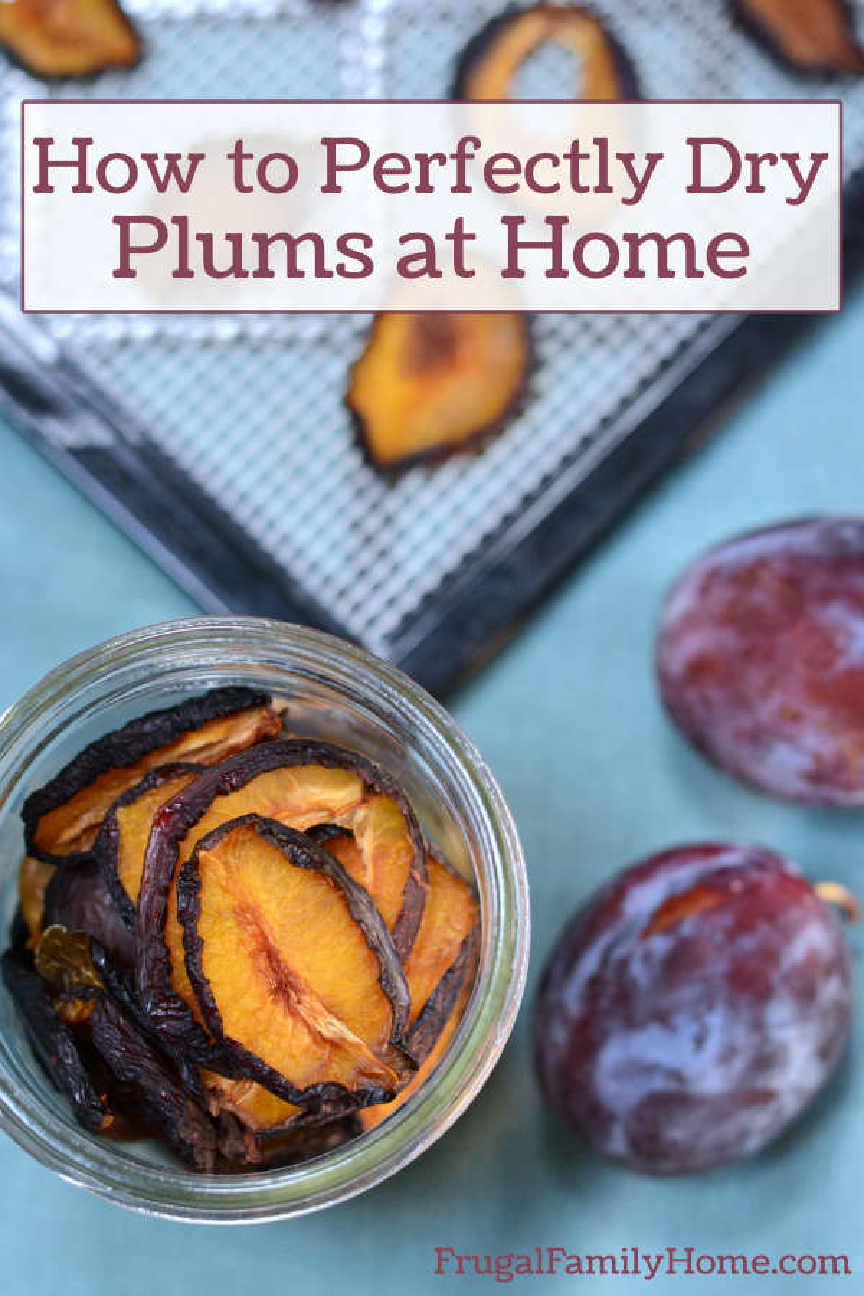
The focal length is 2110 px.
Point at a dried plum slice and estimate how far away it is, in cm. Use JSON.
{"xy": [231, 797], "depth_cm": 26.1}
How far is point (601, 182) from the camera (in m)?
0.341
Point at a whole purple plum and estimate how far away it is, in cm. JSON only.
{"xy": [693, 1007], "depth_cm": 30.3}
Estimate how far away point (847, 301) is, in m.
0.341
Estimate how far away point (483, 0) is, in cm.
34.2
